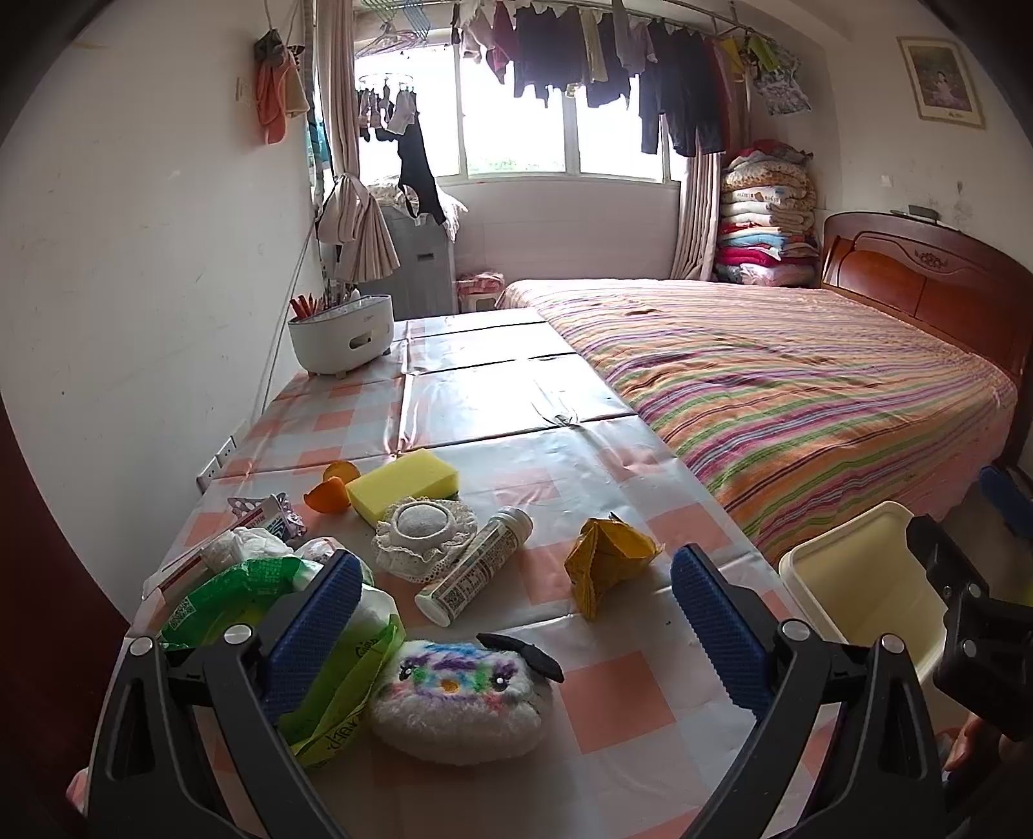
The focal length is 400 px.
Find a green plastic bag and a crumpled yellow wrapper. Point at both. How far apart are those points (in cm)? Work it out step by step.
Green plastic bag: at (259, 581), depth ~ 16.4 cm
Crumpled yellow wrapper: at (604, 559), depth ~ 23.6 cm
Offset in the image plane ~ 18.8 cm
Depth offset = 23.6 - 16.4 = 7.2 cm
Distance = sqrt(offset in the image plane**2 + depth offset**2) = sqrt(18.8**2 + 7.2**2) = 20.1 cm
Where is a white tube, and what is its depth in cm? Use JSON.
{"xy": [475, 565], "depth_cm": 25.5}
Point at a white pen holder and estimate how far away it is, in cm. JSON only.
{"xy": [343, 333], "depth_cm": 63.8}
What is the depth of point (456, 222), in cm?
196.8
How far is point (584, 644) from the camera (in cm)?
22.3
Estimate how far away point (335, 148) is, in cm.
124.0
